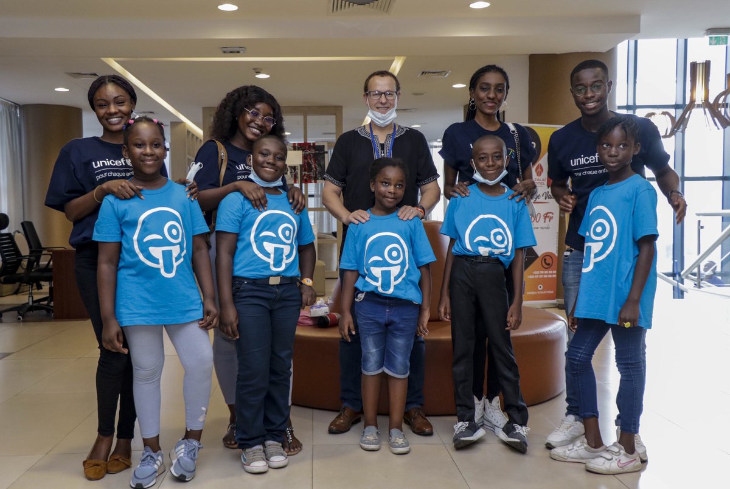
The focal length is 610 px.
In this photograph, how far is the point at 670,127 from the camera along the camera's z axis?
7.18m

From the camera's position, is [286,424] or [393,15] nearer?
[286,424]

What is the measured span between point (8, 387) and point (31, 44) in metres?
3.64

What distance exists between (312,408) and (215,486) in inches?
39.7

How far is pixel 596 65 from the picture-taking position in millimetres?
2502

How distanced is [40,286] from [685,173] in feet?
33.4

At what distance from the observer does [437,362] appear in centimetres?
301

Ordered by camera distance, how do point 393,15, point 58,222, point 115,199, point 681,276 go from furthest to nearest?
point 58,222 > point 681,276 > point 393,15 > point 115,199

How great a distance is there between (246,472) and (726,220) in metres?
9.58

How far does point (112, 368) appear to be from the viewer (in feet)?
7.48

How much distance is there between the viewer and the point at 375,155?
2.75m

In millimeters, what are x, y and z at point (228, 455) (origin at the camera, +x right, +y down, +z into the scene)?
(-564, 872, 2529)

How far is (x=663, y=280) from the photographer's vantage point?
942cm

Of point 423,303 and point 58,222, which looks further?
point 58,222

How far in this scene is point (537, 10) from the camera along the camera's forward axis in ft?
18.1

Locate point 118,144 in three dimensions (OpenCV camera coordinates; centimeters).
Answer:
(-93, -38, 231)

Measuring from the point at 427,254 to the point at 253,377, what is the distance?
867 millimetres

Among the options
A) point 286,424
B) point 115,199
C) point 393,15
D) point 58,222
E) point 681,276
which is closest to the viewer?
point 115,199

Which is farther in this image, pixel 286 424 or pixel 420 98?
pixel 420 98

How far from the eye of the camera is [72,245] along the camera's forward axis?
2.33 m

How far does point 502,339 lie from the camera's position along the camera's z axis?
254 cm

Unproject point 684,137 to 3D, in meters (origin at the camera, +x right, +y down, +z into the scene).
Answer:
(5.28, -1.77, 10.12)

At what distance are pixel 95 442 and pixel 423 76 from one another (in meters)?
6.62
